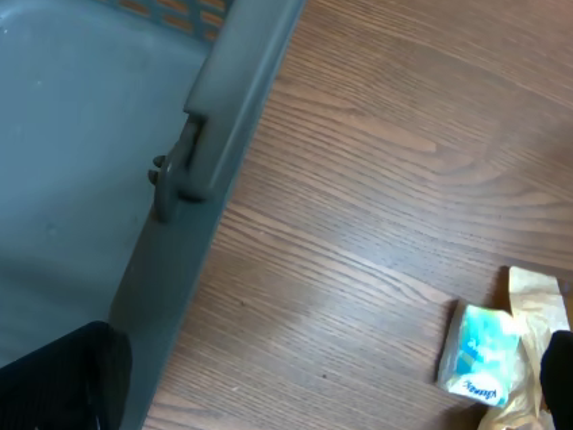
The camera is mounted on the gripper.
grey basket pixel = column 33, row 153
